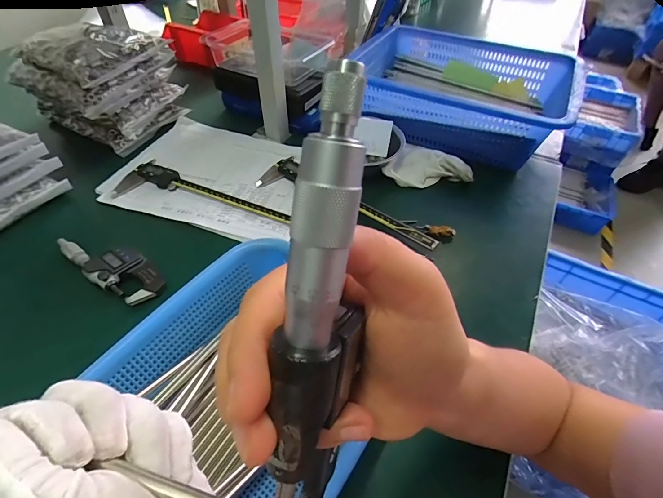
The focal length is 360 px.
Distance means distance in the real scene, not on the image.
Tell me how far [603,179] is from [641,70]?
417 millimetres

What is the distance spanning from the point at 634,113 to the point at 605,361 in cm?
101.6

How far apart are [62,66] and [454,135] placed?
0.57m

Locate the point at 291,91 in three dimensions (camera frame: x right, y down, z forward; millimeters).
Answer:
(-64, -248, 566)

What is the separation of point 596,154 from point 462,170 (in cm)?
119.3

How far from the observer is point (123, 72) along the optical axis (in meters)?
0.52

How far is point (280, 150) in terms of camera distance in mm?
597

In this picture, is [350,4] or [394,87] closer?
[394,87]

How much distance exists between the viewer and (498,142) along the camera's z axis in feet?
1.70

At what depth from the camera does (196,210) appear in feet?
1.65

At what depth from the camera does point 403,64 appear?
2.186ft

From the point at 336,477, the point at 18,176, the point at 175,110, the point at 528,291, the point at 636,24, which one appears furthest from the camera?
the point at 636,24

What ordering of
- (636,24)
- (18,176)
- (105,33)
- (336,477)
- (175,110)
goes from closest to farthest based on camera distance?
(336,477)
(18,176)
(105,33)
(175,110)
(636,24)

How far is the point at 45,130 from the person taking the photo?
64.7 centimetres

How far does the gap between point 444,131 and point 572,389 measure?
401 millimetres

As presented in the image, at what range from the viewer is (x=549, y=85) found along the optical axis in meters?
0.59

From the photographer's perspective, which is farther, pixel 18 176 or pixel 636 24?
pixel 636 24

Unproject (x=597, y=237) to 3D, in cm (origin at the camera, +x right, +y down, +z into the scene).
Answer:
(100.4, -4.2, 135.0)

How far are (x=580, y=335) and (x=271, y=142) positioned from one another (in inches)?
25.52

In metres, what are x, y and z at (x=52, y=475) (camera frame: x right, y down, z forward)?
(-0.098, 0.080, 0.126)

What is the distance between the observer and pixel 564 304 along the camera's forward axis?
67.4 centimetres

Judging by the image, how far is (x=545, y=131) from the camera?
464 mm

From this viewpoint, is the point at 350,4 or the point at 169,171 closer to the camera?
the point at 169,171
